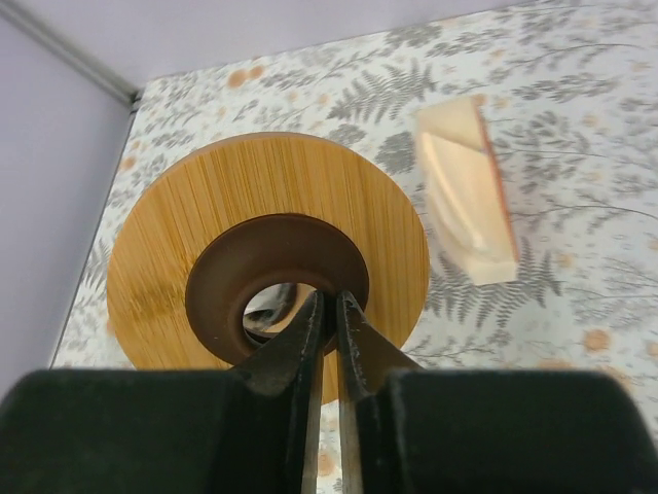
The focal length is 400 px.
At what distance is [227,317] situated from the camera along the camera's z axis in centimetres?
14.4

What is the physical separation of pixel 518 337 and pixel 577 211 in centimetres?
14.5

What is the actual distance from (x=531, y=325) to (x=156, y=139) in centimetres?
68.3

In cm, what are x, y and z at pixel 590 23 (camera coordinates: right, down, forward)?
(30.4, -26.9, 47.0)

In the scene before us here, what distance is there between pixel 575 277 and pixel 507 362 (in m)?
0.108

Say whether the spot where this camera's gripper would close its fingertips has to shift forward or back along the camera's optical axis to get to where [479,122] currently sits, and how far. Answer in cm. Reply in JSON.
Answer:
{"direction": "forward", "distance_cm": 21.9}

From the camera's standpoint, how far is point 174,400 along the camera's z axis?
0.033 metres

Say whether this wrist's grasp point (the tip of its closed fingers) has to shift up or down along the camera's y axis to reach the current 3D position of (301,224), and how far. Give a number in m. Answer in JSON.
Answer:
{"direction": "up", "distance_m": 0.028}

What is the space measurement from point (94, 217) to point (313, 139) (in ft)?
2.635

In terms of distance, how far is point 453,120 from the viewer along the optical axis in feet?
1.240

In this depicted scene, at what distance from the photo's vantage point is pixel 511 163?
1.501 ft

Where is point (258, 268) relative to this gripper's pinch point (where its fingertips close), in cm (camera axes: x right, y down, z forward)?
(-2.4, -1.4, -1.1)

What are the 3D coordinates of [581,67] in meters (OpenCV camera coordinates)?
(0.286, -0.212, 0.459)

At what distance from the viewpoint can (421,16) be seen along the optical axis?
565mm

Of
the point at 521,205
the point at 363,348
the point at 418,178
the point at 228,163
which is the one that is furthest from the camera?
the point at 418,178

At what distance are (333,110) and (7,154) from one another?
0.554 m

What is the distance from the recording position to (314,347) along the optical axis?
100 mm

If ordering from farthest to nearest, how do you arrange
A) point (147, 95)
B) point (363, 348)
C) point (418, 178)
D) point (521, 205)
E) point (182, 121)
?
point (147, 95), point (182, 121), point (418, 178), point (521, 205), point (363, 348)

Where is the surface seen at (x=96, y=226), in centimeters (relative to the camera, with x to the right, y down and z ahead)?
(-45.7, -4.7, 77.1)

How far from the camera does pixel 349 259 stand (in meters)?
0.146

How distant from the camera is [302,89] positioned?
0.627 meters

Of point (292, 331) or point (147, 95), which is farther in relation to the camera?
point (147, 95)

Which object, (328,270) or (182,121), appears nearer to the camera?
(328,270)

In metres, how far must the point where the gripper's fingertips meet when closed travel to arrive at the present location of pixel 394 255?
0.031

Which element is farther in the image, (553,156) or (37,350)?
(37,350)

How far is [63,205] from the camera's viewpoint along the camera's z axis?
0.752m

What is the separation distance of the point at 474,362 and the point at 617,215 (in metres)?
0.205
